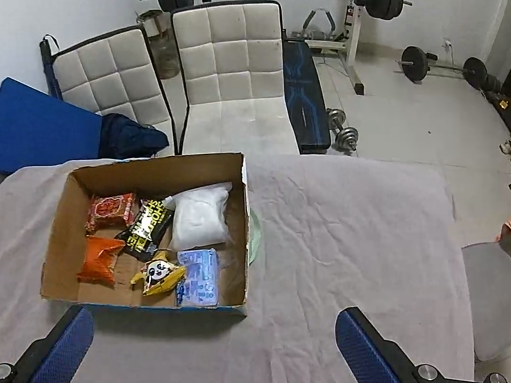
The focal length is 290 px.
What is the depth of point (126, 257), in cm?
52.5
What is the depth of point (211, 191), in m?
0.501
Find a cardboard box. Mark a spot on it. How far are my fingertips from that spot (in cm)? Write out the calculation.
Where the fingertips would meet: at (216, 303), depth ≈ 12.9 cm
Cardboard box: at (161, 177), depth ≈ 52.5 cm
Forward = object depth − fingertip depth = 52.5 − 12.9 = 39.6 cm
Right of the fingertips ≈ -9.7 cm
Down from the fingertips ≈ -12.0 cm
Straight-line distance = √(forward² + right² + down²) = √(39.6² + (-9.7)² + (-12.0)²) = 42.5 cm
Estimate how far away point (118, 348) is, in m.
0.448
